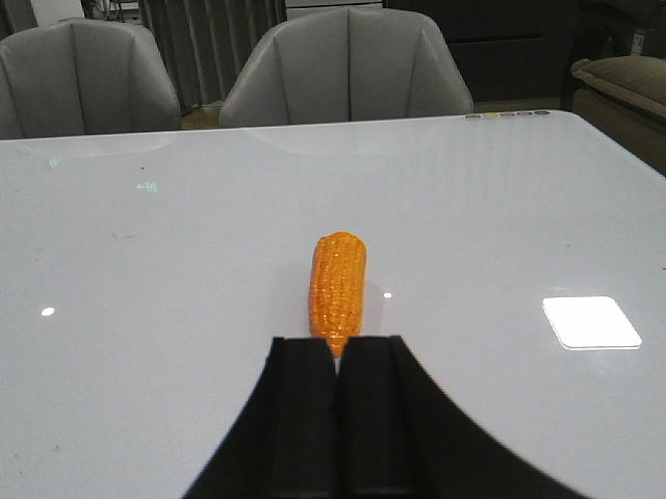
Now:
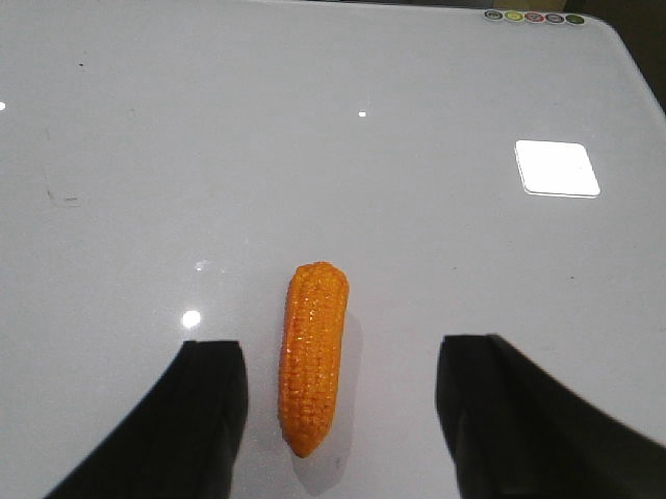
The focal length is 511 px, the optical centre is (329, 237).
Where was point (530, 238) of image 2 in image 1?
[526, 228]
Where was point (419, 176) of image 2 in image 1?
[423, 202]
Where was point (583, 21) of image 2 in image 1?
[549, 113]
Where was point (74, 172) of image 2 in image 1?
[133, 222]
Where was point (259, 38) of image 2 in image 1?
[282, 145]
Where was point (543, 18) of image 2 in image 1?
[515, 114]
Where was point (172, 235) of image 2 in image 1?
[214, 249]
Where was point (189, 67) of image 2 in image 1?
[227, 163]
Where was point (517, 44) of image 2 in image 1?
[495, 129]
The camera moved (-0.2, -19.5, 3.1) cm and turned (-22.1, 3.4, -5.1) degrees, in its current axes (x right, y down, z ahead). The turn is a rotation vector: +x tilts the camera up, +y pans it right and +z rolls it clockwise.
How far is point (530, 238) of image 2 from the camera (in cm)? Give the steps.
Same point in image 1: (526, 228)
Lens distortion: small
Corrected for the turn = (526, 228) rotated by (22.1, -3.4, 5.1) degrees = (515, 40)
Shift in y = 40 - 238 = -198 px
Pixels from centre = 40 - 237 = -197 px
Depth = (focal length * move down - pixels from centre * move ahead) / shift = (511 * (-19.5) - (-197) * 3.1) / (-198) = (-9964.5 - (-610.7)) / (-198) = -9353.8 / (-198) = 47.2 cm
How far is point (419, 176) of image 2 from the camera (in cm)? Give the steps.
Same point in image 1: (423, 202)
Lens distortion: small
Corrected for the turn = (423, 202) rotated by (22.1, -3.4, 5.1) degrees = (412, -2)
Shift in y = -2 - 176 = -178 px
Pixels from centre = -2 - 237 = -239 px
Depth = (focal length * move down - pixels from centre * move ahead) / shift = (511 * (-19.5) - (-239) * 3.1) / (-178) = (-9964.5 - (-740.9)) / (-178) = -9223.6 / (-178) = 51.8 cm
